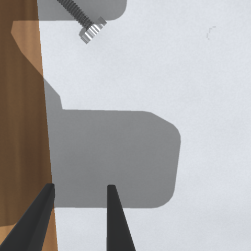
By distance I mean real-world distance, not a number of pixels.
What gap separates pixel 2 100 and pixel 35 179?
35 millimetres

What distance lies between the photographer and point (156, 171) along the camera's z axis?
116mm

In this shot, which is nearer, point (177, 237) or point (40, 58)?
point (40, 58)

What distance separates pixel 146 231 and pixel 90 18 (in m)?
0.09

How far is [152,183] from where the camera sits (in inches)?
4.66

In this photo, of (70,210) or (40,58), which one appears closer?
(40,58)

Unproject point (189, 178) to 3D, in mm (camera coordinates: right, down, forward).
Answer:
(27, 23, 119)

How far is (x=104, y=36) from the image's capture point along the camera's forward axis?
0.10 metres

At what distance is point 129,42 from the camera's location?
9.7 centimetres

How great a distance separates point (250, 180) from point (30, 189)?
94 millimetres

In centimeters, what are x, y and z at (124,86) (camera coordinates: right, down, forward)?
(0.0, -1.4, 10.2)

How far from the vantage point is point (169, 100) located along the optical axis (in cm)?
10.6

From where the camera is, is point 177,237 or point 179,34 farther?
point 177,237

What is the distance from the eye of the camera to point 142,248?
0.429 feet

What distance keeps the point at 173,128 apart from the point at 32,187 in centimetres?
6.4

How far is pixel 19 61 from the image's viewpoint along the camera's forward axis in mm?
96

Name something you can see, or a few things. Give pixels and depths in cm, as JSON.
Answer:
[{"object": "bolt", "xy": [84, 19], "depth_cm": 8.7}]

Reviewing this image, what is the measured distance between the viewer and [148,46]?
9.8 cm
